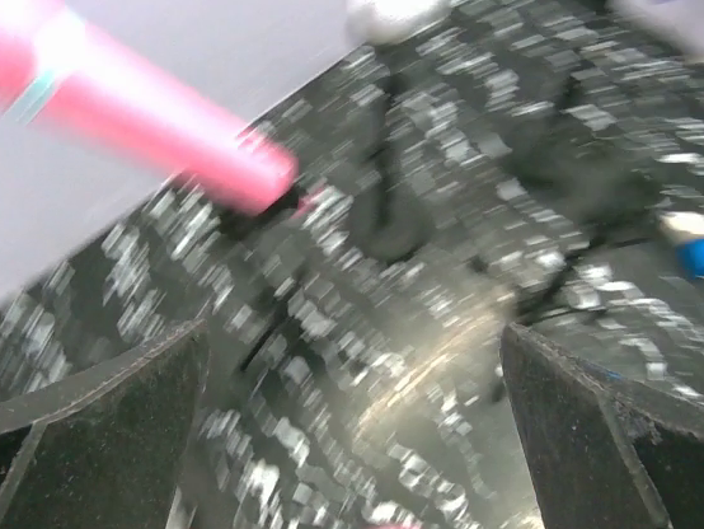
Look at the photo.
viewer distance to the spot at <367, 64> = 79 cm.
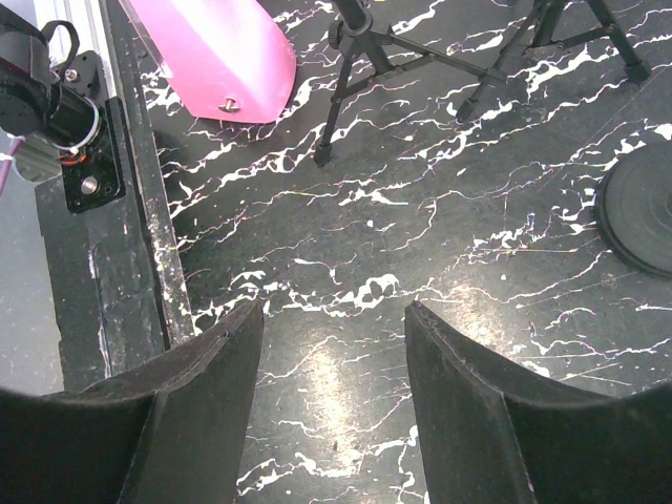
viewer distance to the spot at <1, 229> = 48 cm.
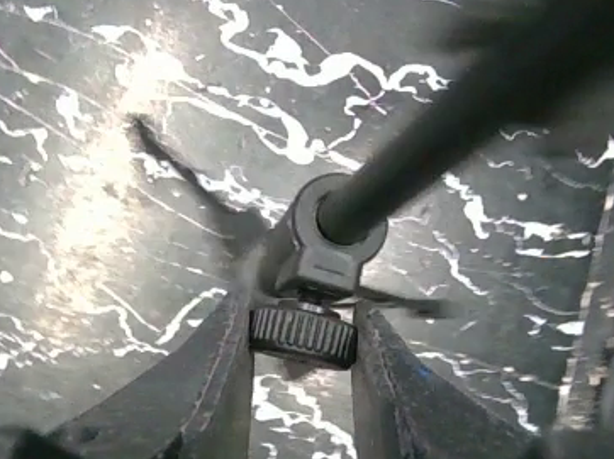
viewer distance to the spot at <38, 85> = 31 cm.
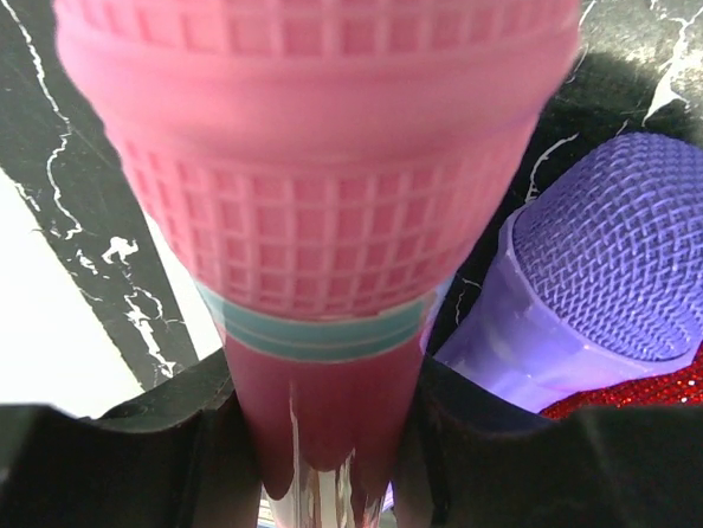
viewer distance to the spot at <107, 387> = 28 cm.
